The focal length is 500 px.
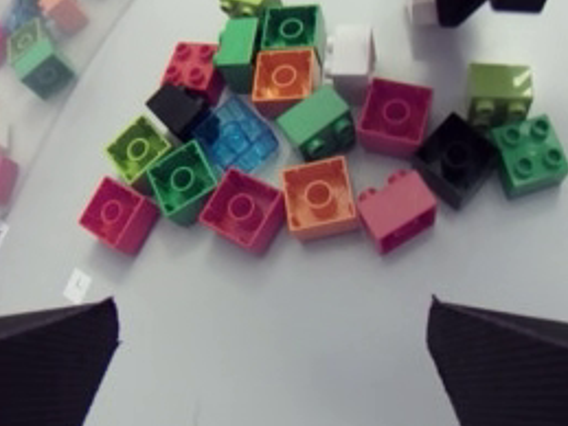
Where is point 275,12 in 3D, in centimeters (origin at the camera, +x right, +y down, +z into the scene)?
(-0.5, -11.7, 27.3)

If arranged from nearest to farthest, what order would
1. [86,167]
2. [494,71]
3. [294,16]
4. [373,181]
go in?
[494,71]
[373,181]
[294,16]
[86,167]

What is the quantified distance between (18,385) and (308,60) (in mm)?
231

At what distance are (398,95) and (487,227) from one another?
0.08 metres

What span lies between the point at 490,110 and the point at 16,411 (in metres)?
0.23

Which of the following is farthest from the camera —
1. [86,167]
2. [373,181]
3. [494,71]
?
[86,167]

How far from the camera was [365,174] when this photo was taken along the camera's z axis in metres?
0.25

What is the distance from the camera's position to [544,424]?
6.6 cm

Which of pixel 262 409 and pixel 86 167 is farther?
pixel 86 167

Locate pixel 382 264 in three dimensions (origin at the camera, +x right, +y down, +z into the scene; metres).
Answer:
(0.048, 0.025, 0.236)

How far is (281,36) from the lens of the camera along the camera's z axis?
276 millimetres

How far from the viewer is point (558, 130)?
232mm

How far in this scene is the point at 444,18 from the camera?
22.0 centimetres

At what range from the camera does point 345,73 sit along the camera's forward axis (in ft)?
0.78

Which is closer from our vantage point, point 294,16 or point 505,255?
point 505,255

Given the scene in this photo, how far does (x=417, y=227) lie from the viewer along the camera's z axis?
0.23 m

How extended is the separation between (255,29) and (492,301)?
187 mm

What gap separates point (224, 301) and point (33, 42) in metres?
0.20

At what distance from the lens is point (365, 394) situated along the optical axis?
220 mm

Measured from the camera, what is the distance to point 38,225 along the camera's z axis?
295 mm

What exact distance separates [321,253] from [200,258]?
0.06m

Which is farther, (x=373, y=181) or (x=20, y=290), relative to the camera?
(x=20, y=290)

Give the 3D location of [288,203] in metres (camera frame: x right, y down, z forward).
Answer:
(0.002, -0.005, 0.231)
